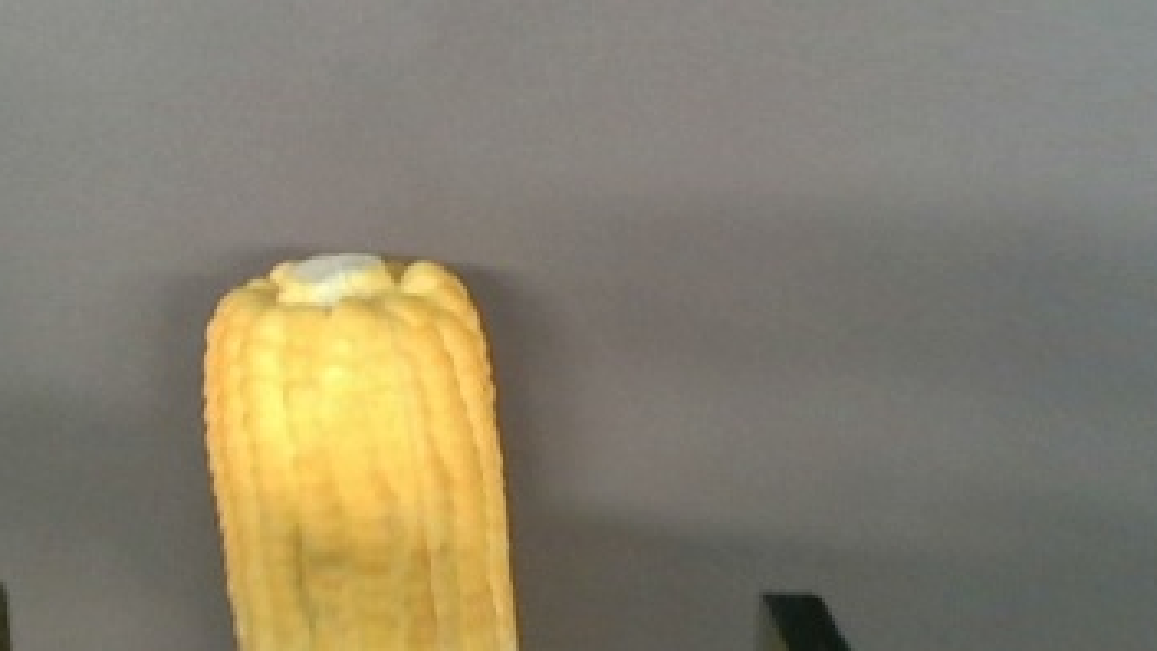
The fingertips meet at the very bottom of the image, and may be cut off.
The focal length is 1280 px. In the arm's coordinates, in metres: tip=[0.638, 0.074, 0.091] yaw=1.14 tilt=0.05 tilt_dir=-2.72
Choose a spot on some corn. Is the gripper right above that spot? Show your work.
Corn: at (350, 369)
Going straight down, the gripper lands at: (420, 497)
Gap right in the image ≈ -0.011 m
Gap up in the image ≈ 0.021 m
Image right, in the arm's axes = (cos(yaw), sin(yaw)) = (cos(1.14), sin(1.14)) = (0.418, 0.909)
Image up, in the arm's axes = (-sin(yaw), cos(yaw)) = (-0.909, 0.418)
Move = gap right × image right + gap up × image up = -0.011 × (0.418, 0.909) + 0.021 × (-0.909, 0.418) = (-0.024, -0.001) m
New position = tip + move = (0.638, 0.074) + (-0.024, -0.001) = (0.614, 0.073) m
Distance to move = √((-0.024)² + (-0.001)²) = 0.024 m
Lined up (within 0.02 m)? 0.024 ≥ 0.02, so no
